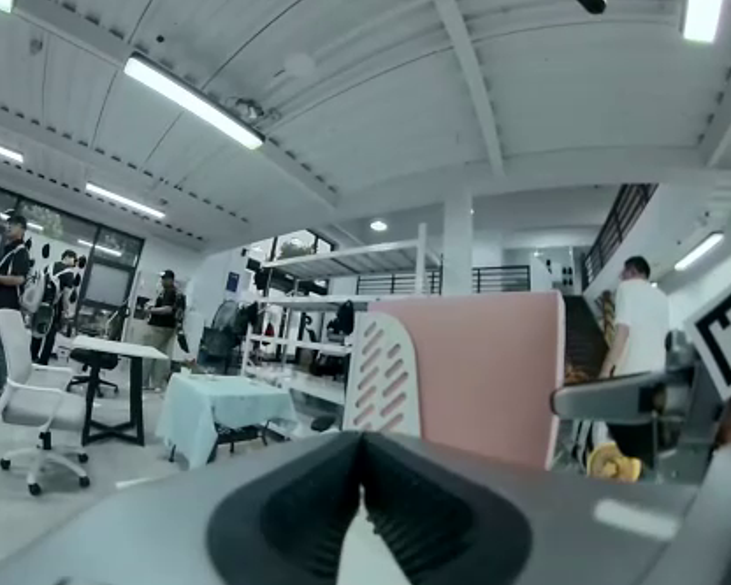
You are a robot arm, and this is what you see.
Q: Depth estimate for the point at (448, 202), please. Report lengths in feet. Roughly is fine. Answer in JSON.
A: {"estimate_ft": 8}
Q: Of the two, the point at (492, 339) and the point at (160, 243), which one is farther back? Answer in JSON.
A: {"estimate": "point at (160, 243)"}
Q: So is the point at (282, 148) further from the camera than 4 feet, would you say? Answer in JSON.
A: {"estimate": true}
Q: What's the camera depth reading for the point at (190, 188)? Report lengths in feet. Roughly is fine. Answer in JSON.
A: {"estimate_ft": 11}
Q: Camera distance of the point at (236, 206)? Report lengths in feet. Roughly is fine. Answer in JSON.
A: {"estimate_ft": 12}
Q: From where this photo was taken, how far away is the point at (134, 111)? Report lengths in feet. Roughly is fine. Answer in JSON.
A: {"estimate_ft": 6}
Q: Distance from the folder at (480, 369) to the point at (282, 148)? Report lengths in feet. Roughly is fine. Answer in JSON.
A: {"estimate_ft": 9}
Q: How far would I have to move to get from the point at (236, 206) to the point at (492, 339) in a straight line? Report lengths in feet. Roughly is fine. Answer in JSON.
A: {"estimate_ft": 14}
